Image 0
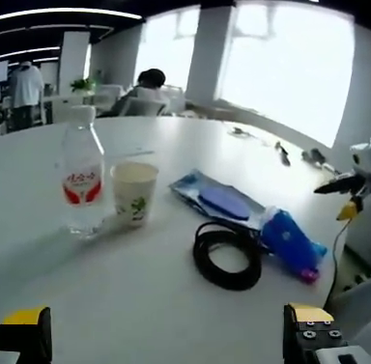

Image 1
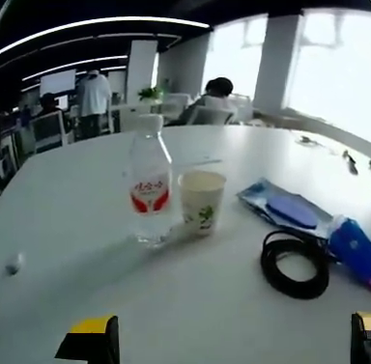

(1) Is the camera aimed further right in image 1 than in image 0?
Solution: no
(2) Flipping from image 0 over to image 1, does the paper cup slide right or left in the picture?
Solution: right
